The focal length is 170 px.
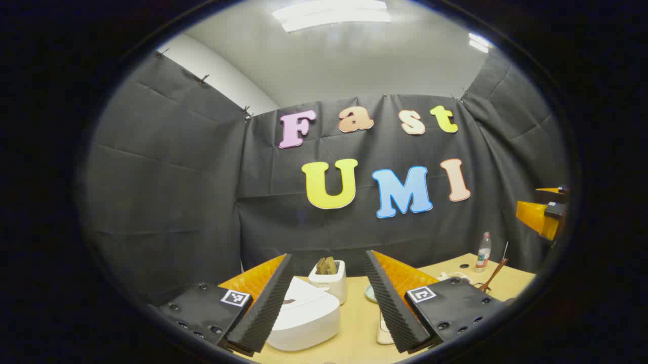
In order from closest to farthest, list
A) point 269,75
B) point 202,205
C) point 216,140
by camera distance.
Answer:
point 202,205 → point 216,140 → point 269,75

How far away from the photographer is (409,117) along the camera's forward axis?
3.143 ft

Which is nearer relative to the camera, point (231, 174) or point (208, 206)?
point (208, 206)

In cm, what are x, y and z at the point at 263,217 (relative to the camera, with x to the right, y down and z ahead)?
(-41.4, 24.2, 101.0)

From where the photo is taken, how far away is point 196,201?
0.752m

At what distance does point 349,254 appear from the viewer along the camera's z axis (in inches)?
33.65

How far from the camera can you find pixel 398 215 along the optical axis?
2.733ft

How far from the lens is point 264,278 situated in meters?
0.095

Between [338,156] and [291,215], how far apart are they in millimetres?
520

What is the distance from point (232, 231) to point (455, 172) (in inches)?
61.12

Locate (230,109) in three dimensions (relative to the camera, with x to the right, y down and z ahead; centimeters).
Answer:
(-83.9, -75.9, 110.8)

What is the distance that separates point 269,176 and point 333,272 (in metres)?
0.828

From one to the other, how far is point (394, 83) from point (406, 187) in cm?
219.6

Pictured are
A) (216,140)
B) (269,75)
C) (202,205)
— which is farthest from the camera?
(269,75)

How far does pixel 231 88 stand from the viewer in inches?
60.52

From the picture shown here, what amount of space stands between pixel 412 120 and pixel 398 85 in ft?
5.557

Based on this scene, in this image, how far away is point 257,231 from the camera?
3.238ft

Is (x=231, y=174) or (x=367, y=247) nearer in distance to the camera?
(x=367, y=247)

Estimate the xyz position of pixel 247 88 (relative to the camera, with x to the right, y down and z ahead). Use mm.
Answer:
(-1223, -1744, 1900)

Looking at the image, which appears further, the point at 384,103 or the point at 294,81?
the point at 294,81

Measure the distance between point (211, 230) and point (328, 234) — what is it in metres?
0.751

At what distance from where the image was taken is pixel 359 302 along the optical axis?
49.4 cm

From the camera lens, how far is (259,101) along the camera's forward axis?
2.200 metres
